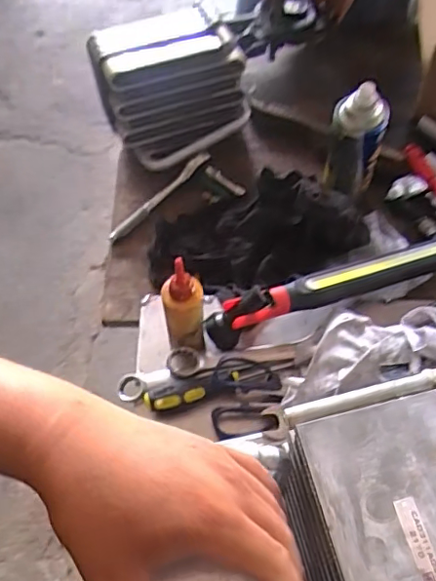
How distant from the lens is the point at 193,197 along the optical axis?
842 mm

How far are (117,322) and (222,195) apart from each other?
0.244 meters

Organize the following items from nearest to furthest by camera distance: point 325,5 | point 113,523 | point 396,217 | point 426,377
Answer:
1. point 113,523
2. point 426,377
3. point 396,217
4. point 325,5

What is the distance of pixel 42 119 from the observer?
1.935m

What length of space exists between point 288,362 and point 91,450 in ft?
1.306

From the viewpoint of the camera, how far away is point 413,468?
1.073ft

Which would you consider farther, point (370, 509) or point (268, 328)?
point (268, 328)

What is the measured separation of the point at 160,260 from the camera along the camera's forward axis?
0.757m

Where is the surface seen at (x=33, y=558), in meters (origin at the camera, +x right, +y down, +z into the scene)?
(-0.437, 0.633, 1.215)

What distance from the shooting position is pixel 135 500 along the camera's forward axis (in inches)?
9.96

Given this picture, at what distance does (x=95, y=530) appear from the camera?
0.252m

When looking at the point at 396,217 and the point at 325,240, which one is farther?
the point at 396,217

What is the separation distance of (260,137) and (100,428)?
0.701m

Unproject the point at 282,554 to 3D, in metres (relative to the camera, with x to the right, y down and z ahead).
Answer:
(0.033, 0.137, 0.263)

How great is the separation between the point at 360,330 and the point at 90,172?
56.82 inches

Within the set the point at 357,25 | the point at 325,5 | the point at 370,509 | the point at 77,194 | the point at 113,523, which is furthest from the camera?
the point at 77,194

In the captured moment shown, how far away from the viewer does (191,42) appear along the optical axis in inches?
31.64

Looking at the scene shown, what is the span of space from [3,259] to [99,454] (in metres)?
1.535

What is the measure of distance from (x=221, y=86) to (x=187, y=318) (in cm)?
40.5

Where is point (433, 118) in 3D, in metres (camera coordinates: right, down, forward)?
(0.327, -0.252, 0.873)

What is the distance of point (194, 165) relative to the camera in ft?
2.818

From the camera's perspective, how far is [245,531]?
0.841 ft

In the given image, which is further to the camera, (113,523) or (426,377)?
(426,377)
